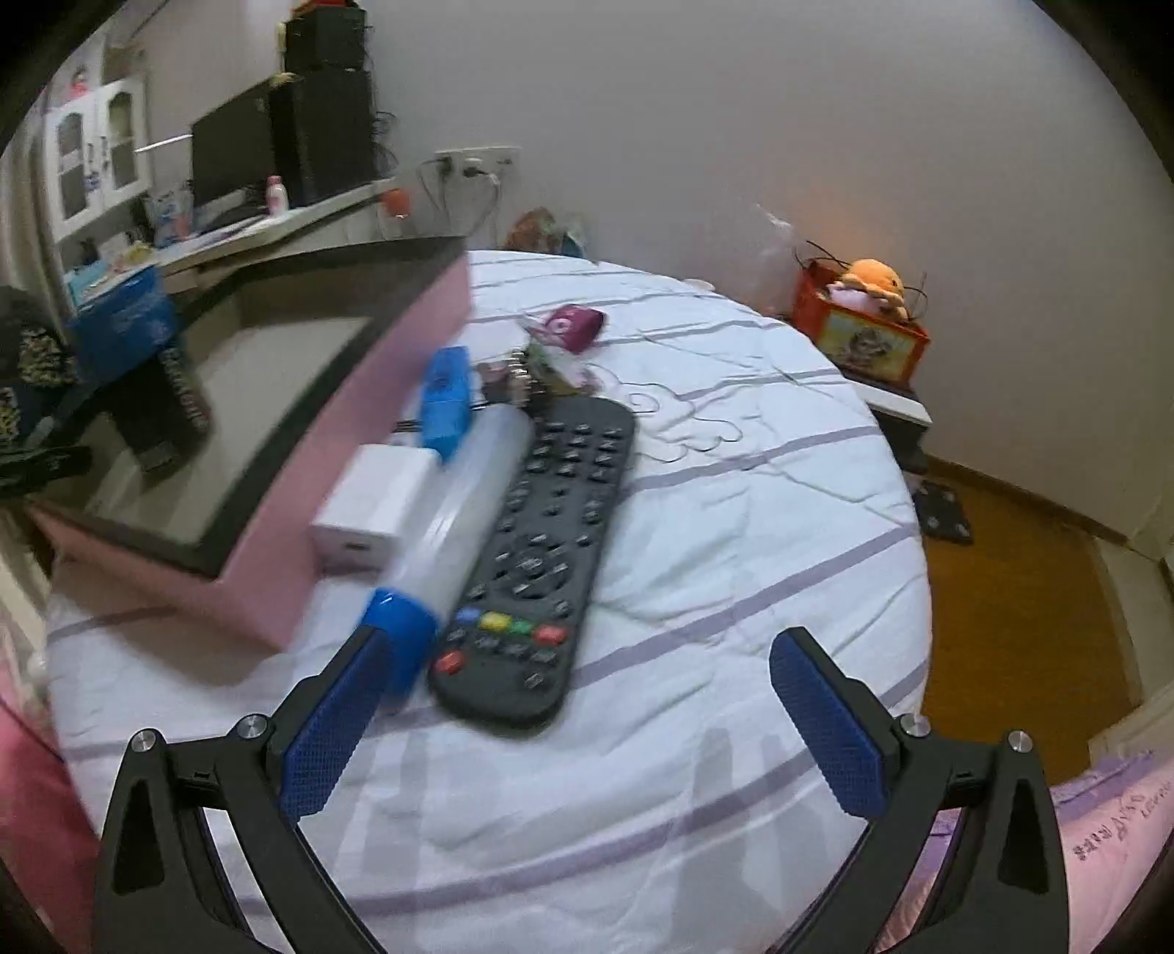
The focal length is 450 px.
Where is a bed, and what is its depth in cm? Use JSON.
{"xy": [734, 529], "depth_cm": 17.8}
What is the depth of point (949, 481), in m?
1.27
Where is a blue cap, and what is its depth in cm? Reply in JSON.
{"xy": [403, 632], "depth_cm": 12.7}
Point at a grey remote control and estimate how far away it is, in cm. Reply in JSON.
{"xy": [547, 551], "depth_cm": 15.5}
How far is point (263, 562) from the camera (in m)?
0.13
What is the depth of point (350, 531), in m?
0.15
